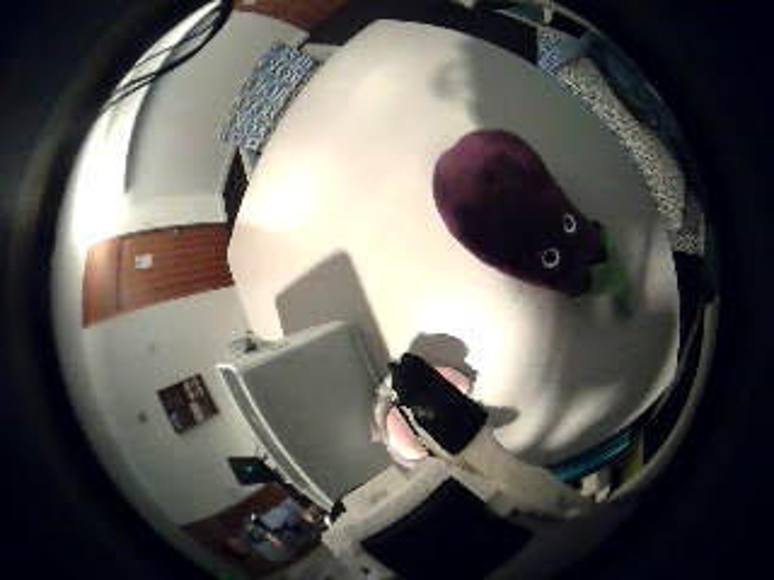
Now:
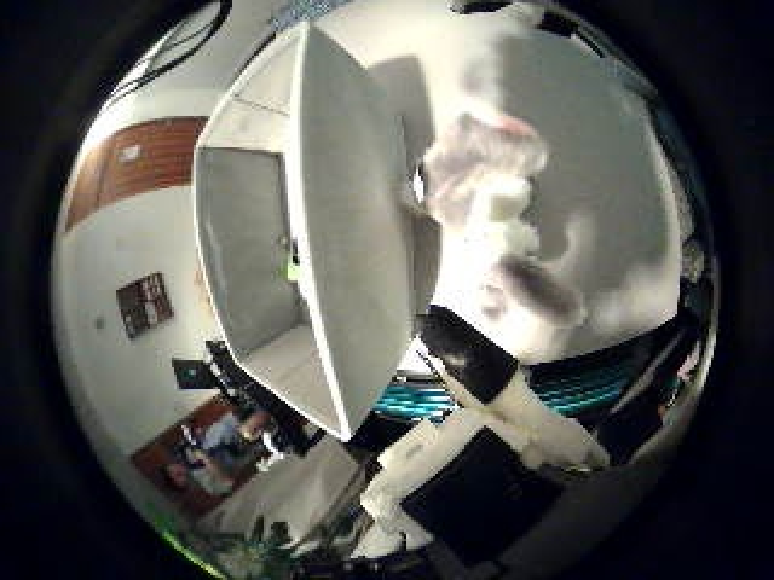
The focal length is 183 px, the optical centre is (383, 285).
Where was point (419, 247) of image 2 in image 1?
hidden
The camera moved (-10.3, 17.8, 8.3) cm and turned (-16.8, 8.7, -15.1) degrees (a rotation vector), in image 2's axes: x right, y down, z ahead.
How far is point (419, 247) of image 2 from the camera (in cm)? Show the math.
Same point in image 1: hidden, so can't triangulate
Estimated depth: about 21.5 cm
